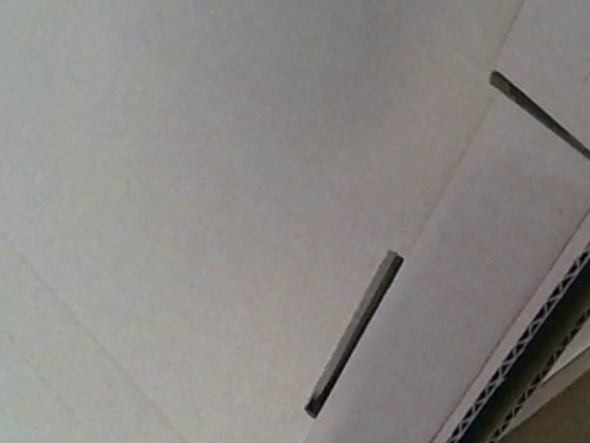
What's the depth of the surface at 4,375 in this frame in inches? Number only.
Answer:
10.3
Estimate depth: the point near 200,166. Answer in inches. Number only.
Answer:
7.6
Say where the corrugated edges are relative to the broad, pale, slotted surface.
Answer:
Next to it, on its lower right
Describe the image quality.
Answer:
Dim, slightly soft and grainy
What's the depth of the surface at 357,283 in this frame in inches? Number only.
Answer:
6.4
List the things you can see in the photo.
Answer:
A pale cardboard surface with slots cut in it and crease lines, and some corrugated cardboard edges.
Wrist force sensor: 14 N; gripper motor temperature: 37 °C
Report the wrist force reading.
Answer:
The wrist force sensor reads 14 N.
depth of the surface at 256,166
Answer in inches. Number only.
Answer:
7.1
